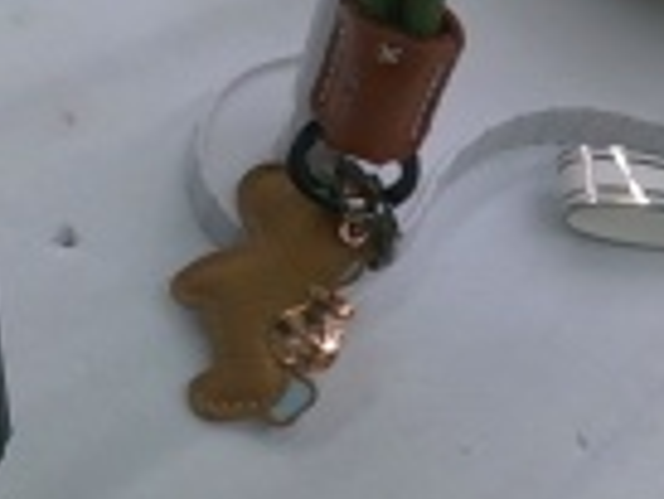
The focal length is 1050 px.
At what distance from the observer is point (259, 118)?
25.0 cm

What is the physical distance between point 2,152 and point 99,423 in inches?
2.75

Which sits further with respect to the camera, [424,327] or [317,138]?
[424,327]

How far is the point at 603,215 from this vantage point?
10.19 inches

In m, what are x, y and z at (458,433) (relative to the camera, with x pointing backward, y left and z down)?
(-0.236, -0.029, 0.041)

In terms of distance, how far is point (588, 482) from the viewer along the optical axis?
0.776ft

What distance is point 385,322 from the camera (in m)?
0.25

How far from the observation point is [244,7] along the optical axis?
0.28m

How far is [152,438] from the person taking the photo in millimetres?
224

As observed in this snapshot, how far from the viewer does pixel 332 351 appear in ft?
0.74

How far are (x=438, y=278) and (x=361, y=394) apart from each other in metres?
0.04

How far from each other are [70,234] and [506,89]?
11.4 centimetres

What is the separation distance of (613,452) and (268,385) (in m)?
0.08

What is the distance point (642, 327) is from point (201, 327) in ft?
0.35

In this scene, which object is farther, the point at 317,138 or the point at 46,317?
the point at 46,317

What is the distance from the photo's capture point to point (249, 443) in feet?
0.74

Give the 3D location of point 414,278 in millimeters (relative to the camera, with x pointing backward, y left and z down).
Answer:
(-252, -20, 7)

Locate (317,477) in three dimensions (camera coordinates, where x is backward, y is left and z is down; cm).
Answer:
(-22.6, 0.3, 4.8)

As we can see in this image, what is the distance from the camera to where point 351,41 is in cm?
18.1

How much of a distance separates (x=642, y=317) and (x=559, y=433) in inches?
1.58
